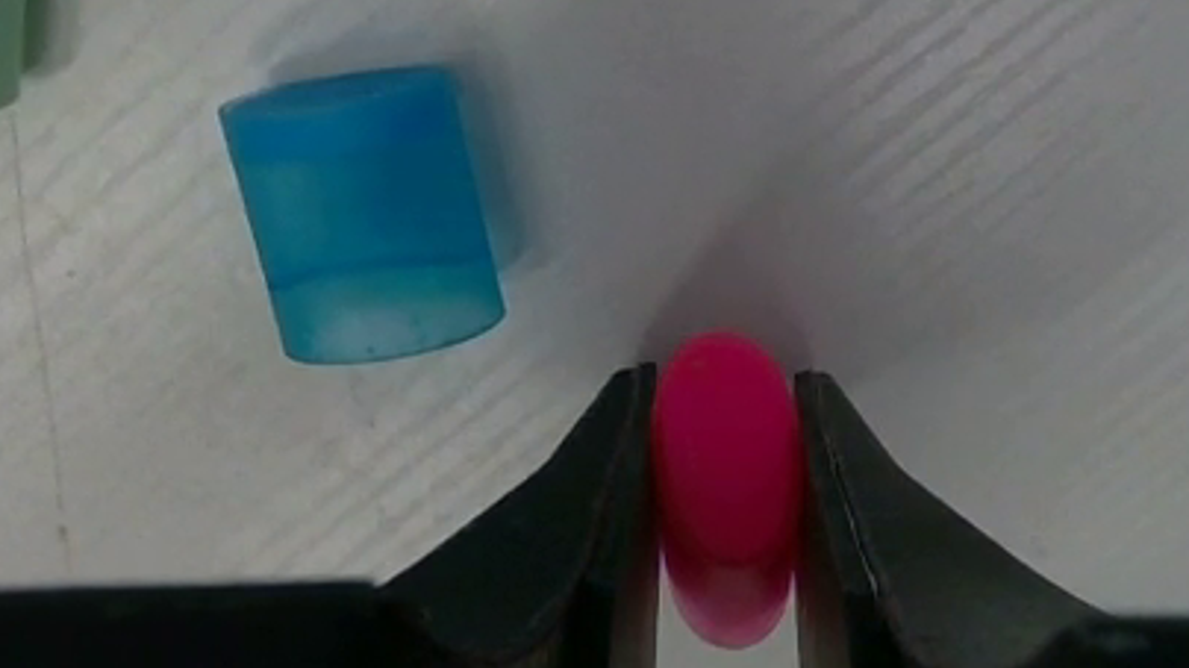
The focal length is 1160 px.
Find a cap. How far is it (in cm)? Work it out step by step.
Location: (351, 166)
Edge pixels: (254, 239), (479, 192)
Size in the image = √((479 − 254)² + (239 − 192)²) = 230 px
Physical size ≈ 2.5 cm
Depth = focal length × physical size ÷ size in the image = 1160 × 2.5 ÷ 230 = 12.6 cm
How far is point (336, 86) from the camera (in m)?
0.130
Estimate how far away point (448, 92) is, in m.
0.129
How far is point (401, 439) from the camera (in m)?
0.155
